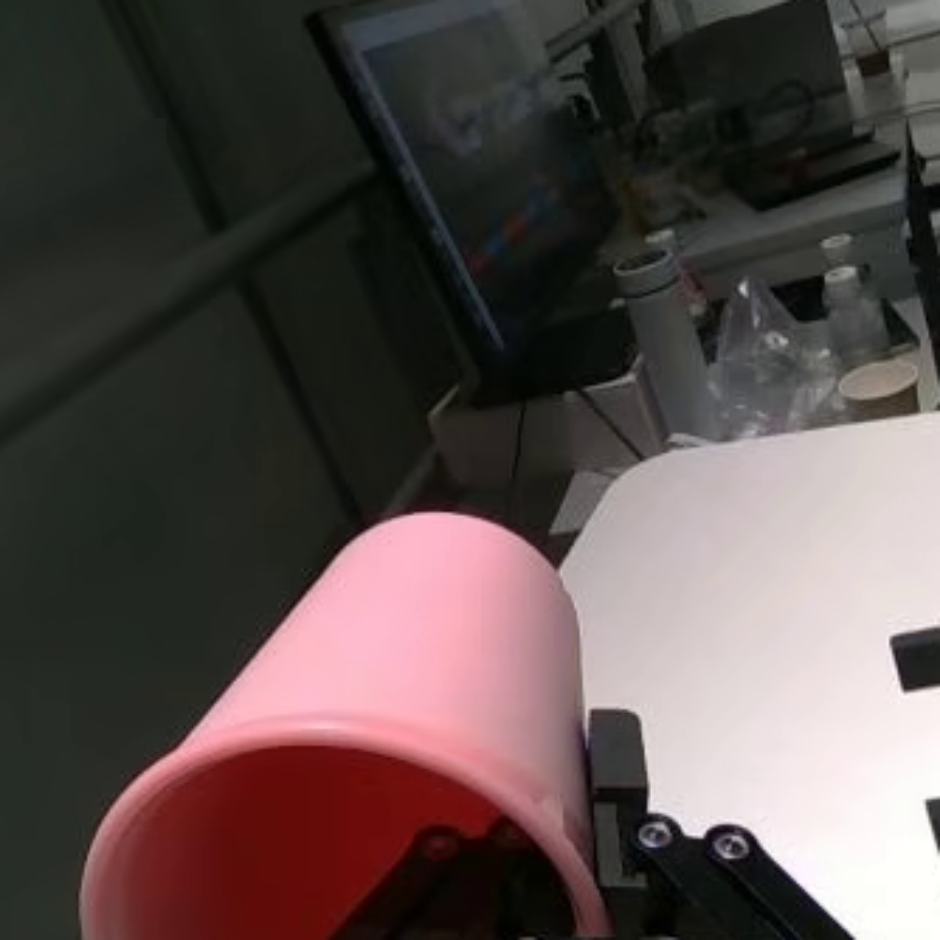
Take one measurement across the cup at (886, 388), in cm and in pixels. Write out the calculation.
Physical size ~ 6.8 cm
Edge pixels: (843, 396), (918, 383)
Apparent size = sqrt((918 - 843)**2 + (396 - 383)**2) = 76 px
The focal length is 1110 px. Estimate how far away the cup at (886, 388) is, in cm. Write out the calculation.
Depth = focal length * physical size / apparent size = 1110 * 6.8 / 76 = 99.3 cm
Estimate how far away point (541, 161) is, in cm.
136.3
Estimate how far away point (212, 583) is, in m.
1.218
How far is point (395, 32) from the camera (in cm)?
107.5
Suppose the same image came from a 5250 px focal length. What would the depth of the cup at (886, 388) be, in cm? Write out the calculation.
Depth = focal length * physical size / apparent size = 5250 * 6.8 / 76 = 469.7 cm
